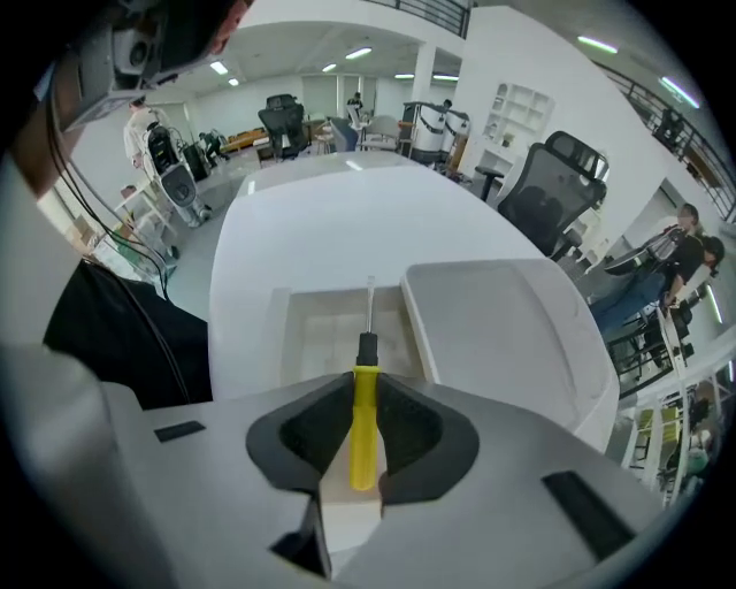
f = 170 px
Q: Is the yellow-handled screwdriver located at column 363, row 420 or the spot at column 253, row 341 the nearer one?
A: The yellow-handled screwdriver located at column 363, row 420.
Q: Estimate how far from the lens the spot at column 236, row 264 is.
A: 25.6 cm.
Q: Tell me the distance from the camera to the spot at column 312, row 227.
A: 31.4 cm.
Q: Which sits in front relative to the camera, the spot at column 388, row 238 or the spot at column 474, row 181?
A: The spot at column 388, row 238.
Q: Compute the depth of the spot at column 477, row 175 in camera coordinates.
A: 245.6 cm.
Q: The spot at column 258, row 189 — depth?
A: 42.5 cm.
